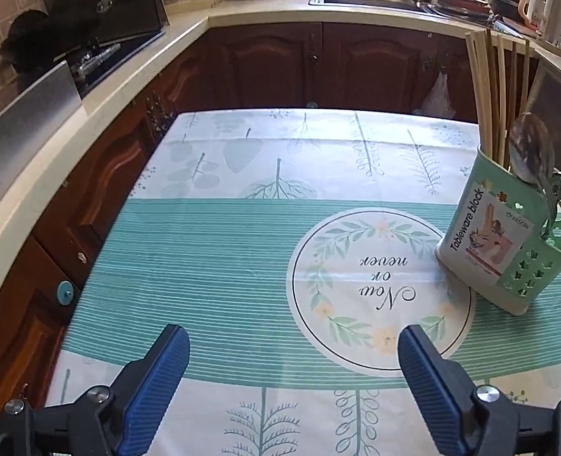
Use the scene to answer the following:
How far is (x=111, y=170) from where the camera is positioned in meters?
0.520

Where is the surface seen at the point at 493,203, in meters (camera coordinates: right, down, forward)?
(0.185, -0.022, 0.238)

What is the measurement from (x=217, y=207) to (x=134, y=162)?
11.87 inches

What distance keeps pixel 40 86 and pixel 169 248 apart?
1.075 ft

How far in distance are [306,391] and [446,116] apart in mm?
1004

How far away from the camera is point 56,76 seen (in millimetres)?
378

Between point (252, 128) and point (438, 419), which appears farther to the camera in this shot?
point (252, 128)

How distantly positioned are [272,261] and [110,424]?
28.5 cm

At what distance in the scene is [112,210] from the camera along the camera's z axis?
1.738 feet

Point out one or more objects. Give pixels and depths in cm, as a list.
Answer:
- green utensil holder (517, 243): 23.2 cm
- stove (93, 58): 60.9 cm
- sink (372, 0): 96.8 cm

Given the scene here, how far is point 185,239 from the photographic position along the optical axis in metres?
0.374

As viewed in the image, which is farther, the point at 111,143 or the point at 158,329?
the point at 111,143

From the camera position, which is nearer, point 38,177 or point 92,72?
point 38,177

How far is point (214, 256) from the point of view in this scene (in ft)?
1.163

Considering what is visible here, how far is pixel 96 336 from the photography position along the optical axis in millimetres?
291

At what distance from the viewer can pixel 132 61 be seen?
0.579 meters

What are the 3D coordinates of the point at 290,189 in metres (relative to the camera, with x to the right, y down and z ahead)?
(0.012, -0.050, 0.418)

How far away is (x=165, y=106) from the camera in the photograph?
0.690 m
